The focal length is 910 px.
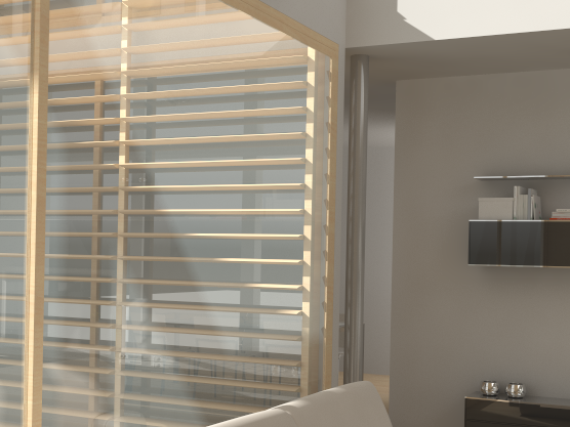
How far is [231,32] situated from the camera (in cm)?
447

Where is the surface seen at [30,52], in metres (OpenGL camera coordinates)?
(-0.90, 0.57, -3.24)

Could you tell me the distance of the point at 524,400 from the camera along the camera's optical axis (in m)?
5.97

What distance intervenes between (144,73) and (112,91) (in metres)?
0.24

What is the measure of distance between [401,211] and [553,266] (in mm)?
1243

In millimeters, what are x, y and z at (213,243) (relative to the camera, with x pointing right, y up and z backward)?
(-338, -142, -4312)

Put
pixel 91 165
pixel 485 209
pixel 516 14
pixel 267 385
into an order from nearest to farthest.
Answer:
pixel 91 165 → pixel 267 385 → pixel 516 14 → pixel 485 209

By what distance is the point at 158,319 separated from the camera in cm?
389

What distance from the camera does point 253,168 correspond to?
468 centimetres

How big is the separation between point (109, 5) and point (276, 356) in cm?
215

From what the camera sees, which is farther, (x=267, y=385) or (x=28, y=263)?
(x=267, y=385)

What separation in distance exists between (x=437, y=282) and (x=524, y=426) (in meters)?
1.20

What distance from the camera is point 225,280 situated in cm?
441

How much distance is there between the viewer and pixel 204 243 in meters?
4.24

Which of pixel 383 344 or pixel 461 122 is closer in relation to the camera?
pixel 461 122

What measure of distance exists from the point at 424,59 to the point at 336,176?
3.50 feet

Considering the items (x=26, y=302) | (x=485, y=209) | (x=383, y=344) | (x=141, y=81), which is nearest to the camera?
(x=26, y=302)

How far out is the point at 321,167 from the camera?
17.8 feet

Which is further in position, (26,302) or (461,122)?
(461,122)

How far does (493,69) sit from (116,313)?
12.0 feet

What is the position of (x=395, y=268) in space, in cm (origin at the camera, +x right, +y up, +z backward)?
(81, -41, -668)

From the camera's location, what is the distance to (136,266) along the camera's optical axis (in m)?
3.76

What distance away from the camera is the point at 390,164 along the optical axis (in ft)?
35.3
